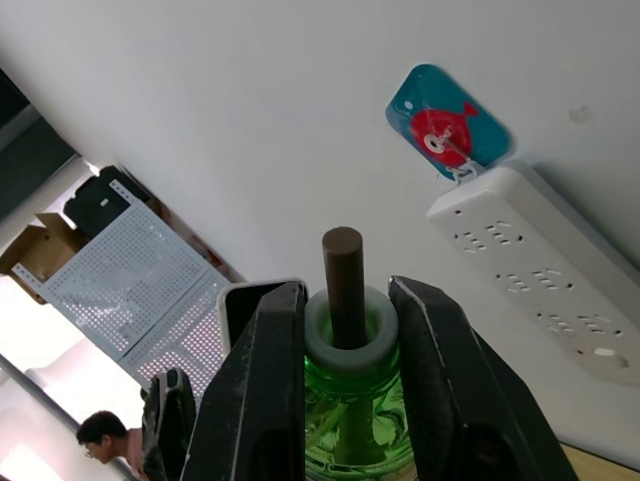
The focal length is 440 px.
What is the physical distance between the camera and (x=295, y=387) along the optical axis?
0.212ft

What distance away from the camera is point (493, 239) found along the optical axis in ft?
0.875

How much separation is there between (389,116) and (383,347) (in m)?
0.236

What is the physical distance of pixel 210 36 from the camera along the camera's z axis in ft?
1.316

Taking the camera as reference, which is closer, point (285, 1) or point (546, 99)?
point (546, 99)

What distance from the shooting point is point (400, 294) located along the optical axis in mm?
91

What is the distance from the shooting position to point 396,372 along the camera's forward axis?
87 millimetres

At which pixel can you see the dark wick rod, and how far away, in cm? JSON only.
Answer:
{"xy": [342, 269], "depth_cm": 7.9}

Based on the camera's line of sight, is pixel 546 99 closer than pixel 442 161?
Yes

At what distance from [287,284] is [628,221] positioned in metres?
0.217

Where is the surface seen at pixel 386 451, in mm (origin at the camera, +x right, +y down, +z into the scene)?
(15, 46, 93)

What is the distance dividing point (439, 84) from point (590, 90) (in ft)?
0.256

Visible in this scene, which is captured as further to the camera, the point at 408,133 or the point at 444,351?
the point at 408,133

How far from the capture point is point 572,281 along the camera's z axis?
247 millimetres

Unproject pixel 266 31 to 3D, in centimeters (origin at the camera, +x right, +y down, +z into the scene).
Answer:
(-4.1, -16.0, 33.2)

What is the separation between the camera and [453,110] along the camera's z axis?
251mm

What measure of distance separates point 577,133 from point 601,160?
18mm

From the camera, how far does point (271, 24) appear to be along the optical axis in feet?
1.052

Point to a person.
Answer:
(105, 433)
